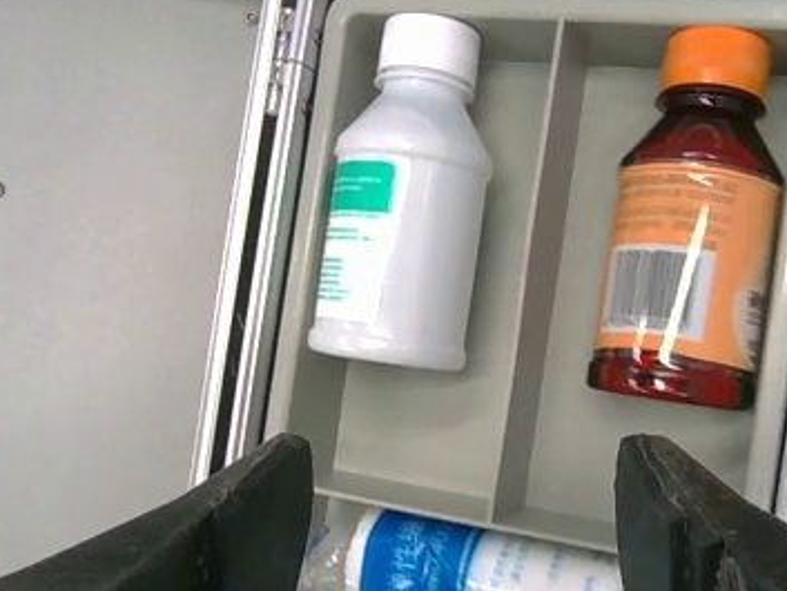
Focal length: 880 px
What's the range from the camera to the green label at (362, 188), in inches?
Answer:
9.6 in.
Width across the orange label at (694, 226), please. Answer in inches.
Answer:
1.6 in.
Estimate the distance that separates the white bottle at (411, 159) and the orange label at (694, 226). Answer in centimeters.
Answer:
8.0 cm.
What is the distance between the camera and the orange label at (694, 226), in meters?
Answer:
0.221 m.
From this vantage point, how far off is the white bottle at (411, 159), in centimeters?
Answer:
24.2 cm.
